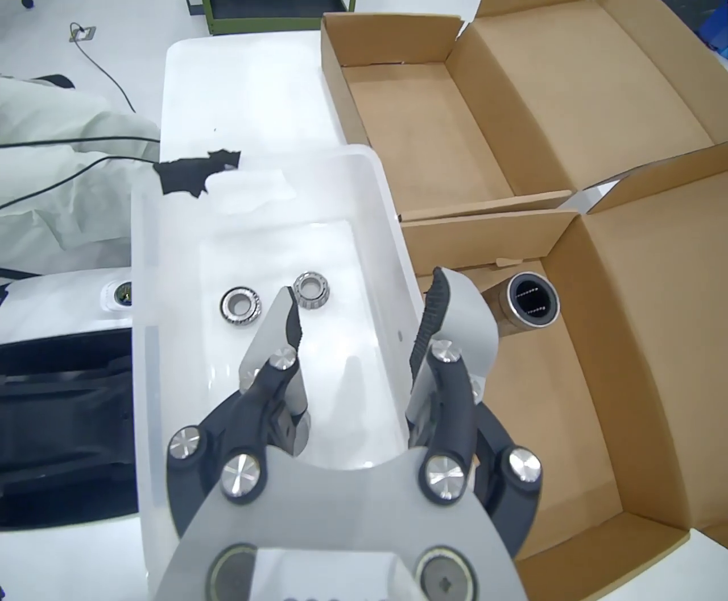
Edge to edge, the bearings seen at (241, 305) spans 0.037 m.
